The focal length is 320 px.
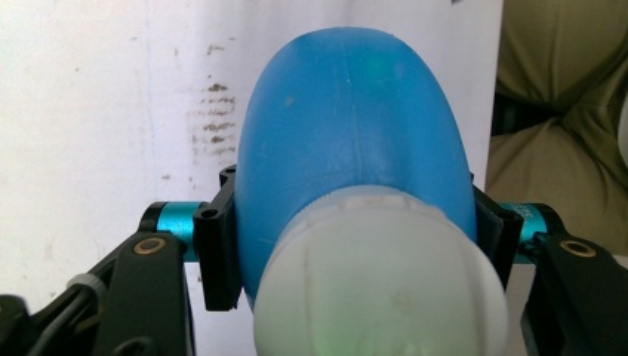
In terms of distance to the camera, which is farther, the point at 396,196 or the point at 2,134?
the point at 2,134

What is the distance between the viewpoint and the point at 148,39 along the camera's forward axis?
0.28m

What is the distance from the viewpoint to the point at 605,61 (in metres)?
0.38

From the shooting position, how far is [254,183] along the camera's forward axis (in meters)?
0.09

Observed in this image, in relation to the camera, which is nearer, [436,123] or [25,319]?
[25,319]

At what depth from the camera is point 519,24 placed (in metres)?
0.38

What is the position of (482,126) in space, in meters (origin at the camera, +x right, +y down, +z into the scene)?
(0.145, -0.044, 0.277)

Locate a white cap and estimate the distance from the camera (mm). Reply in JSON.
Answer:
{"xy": [381, 273], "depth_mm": 57}

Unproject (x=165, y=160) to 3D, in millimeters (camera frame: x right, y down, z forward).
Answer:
(-137, -16, 294)

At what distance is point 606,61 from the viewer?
0.38m

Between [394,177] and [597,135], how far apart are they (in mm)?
444

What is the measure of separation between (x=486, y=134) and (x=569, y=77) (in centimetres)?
23.1

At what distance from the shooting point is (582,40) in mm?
373

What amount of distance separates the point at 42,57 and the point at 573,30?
55.5 cm

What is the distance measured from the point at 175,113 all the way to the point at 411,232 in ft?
0.91

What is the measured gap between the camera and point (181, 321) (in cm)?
5.5

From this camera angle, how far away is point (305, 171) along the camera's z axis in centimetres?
8.0

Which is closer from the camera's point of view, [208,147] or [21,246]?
[208,147]
